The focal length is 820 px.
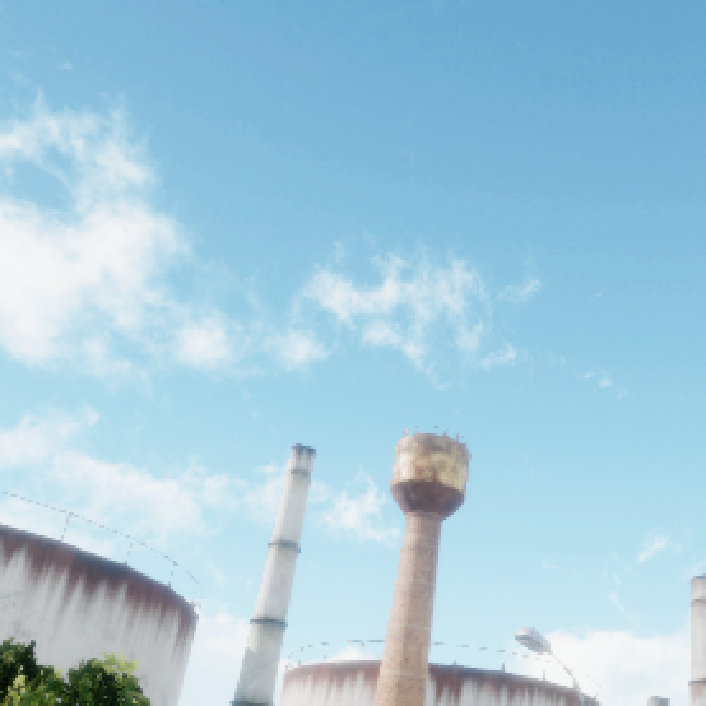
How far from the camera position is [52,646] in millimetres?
82477

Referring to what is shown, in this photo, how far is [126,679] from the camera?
82.4 ft

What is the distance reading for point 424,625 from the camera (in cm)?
7100

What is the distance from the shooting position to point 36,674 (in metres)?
26.0

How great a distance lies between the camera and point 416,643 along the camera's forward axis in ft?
229

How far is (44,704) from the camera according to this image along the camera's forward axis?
25699 millimetres

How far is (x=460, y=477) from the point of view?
78.1m

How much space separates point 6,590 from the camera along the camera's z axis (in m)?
82.1
